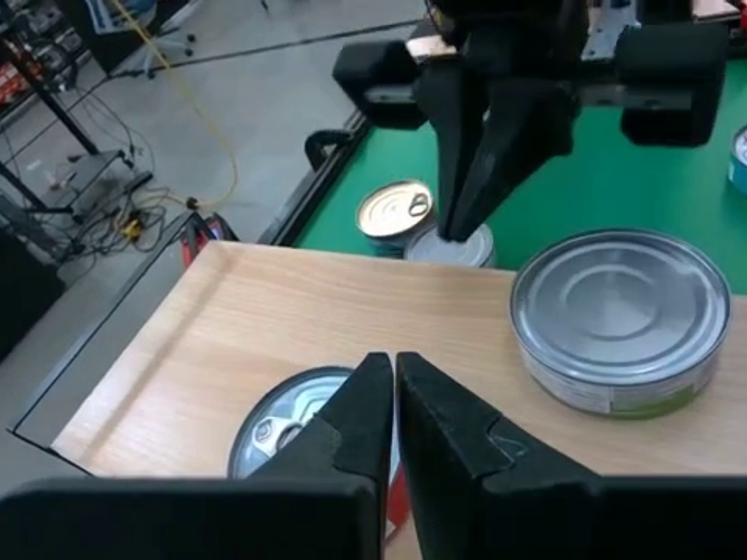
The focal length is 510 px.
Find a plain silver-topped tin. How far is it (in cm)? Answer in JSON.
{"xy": [620, 319], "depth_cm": 20.9}
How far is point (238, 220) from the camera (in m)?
2.33
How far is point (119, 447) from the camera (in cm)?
31.4
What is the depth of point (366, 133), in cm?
73.2
